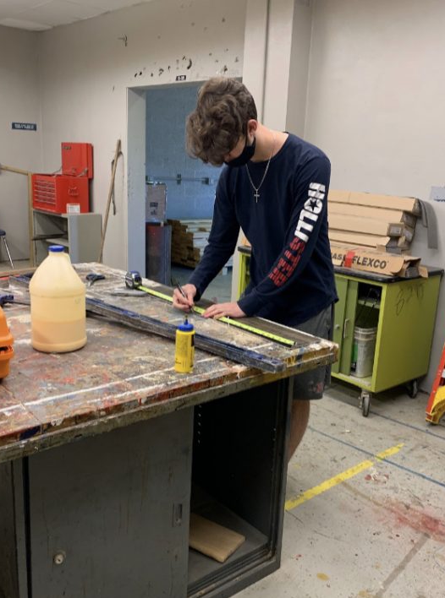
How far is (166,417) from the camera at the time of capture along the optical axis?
57.2 inches

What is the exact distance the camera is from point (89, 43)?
5.79m

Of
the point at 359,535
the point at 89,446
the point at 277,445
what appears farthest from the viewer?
the point at 359,535

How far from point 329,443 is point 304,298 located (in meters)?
1.14

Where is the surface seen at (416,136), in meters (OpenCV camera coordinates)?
(1.15, -0.96, 3.28)

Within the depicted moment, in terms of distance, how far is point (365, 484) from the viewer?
2439 mm

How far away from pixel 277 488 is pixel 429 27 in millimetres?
2727

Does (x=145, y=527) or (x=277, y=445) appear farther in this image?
(x=277, y=445)

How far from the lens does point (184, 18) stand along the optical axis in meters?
4.64

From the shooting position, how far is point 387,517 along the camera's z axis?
221 cm

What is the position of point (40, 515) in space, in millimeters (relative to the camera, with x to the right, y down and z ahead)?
(-420, 501, 1277)

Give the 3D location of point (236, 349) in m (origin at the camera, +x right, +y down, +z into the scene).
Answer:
(0.04, 0.14, 1.50)

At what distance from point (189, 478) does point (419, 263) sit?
2106mm

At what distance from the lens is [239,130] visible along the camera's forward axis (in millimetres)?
1766

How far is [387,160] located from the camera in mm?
3440

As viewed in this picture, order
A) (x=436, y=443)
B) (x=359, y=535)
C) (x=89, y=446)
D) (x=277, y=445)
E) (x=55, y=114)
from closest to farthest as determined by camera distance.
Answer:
(x=89, y=446), (x=277, y=445), (x=359, y=535), (x=436, y=443), (x=55, y=114)

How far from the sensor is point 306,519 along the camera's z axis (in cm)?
219

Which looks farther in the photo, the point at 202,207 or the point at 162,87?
the point at 202,207

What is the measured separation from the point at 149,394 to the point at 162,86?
14.2ft

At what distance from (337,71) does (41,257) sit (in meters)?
4.21

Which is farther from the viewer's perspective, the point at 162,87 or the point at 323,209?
the point at 162,87

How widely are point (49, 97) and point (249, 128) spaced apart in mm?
5512

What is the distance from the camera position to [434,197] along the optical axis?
3239 millimetres
